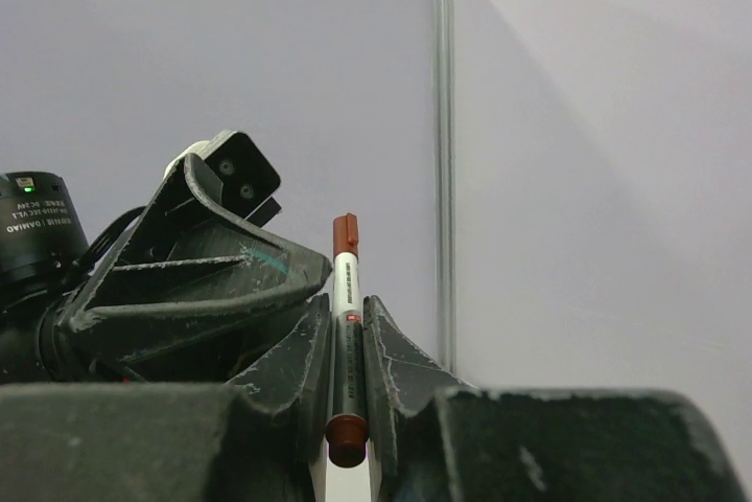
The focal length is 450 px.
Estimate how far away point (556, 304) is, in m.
0.799
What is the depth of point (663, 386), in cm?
67.0
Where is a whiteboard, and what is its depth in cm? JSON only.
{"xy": [627, 96], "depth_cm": 64.7}
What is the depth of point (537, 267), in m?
0.819
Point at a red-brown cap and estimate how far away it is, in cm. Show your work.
Position in the image: (347, 428)
Opposite edges: (346, 415), (346, 468)
Size in pixels = 468 - 415 = 53 px
True size ≈ 1.2 cm
Distance from the camera = focal length * true size / size in pixels = 450 * 1.2 / 53 = 10.2 cm
